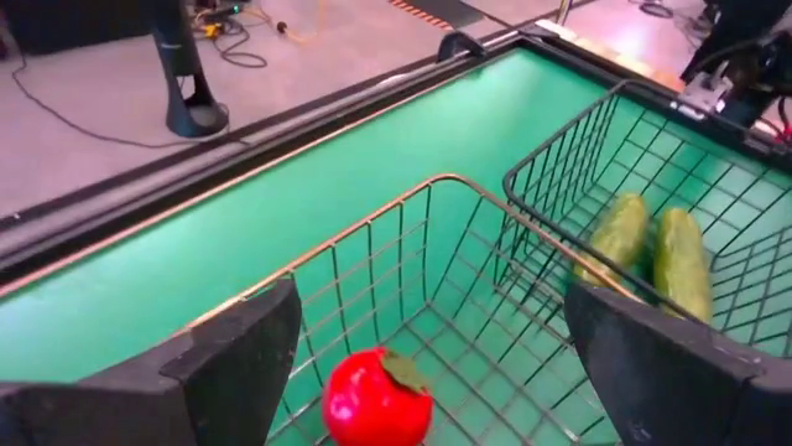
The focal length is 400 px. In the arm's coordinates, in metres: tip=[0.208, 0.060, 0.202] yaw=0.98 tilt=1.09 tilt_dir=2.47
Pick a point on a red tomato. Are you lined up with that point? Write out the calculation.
Red tomato: at (374, 397)
Going straight down, the gripper lands: below the image
Offset right in the image: about -0.003 m
Offset up in the image: about 0.024 m
Image right, in the arm's axes = (cos(yaw), sin(yaw)) = (cos(0.98), sin(0.98)) = (0.557, 0.830)
Image up, in the arm's axes = (-sin(yaw), cos(yaw)) = (-0.830, 0.557)
Move = offset right * image right + offset up * image up = -0.003 * (0.557, 0.830) + 0.024 * (-0.830, 0.557) = (-0.022, 0.011) m
Target = tip + move = (0.208, 0.060) + (-0.022, 0.011) = (0.186, 0.071) m
Length of the move = sqrt((-0.022)^2 + 0.011^2) = 0.025 m
Lined up (within 0.02 m)? 0.025 >= 0.02, so no
